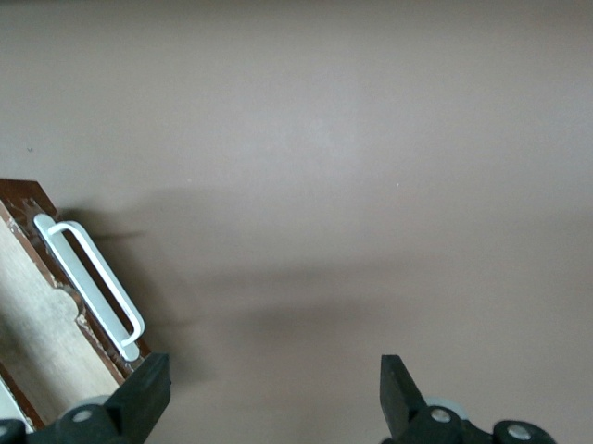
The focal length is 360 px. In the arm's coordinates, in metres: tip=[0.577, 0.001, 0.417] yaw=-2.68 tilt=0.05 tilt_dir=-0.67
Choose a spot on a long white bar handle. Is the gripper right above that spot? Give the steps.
Long white bar handle: pixel (50, 230)
Spot straight below the gripper: (295, 226)
Offset right in the image ~ -0.297 m
Offset up in the image ~ 0.017 m
Image right, in the arm's axes = (cos(yaw), sin(yaw)) = (cos(-2.68), sin(-2.68)) = (-0.895, -0.445)
Image up, in the arm's axes = (-sin(yaw), cos(yaw)) = (0.445, -0.895)
Move = offset right * image right + offset up * image up = -0.297 * (-0.895, -0.445) + 0.017 * (0.445, -0.895) = (0.273, 0.117) m
New position = tip + move = (0.577, 0.001) + (0.273, 0.117) = (0.850, 0.118) m
Distance to move = sqrt(0.273**2 + 0.117**2) = 0.297 m
Lined up (within 0.02 m)? 0.297 >= 0.02, so no
